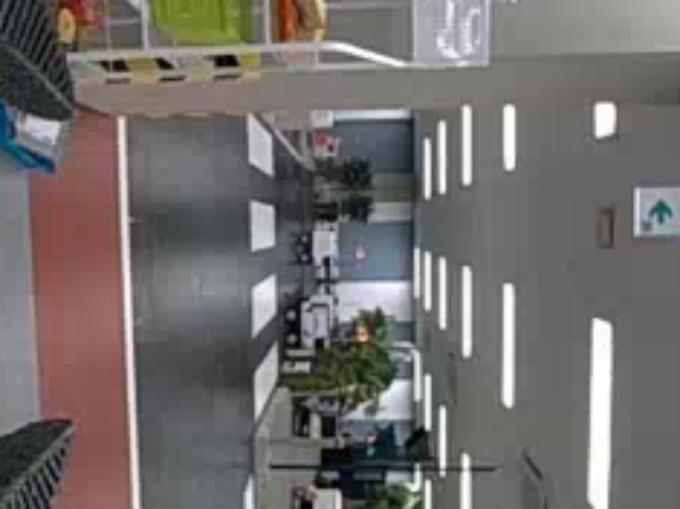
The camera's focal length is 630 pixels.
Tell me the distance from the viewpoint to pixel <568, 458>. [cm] about 475.5 centimeters
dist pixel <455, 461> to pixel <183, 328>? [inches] about 260.2 inches
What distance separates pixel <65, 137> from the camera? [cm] about 207.4 centimeters
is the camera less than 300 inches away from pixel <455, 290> no
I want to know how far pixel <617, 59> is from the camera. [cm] about 210.2 centimeters
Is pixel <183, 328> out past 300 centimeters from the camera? yes
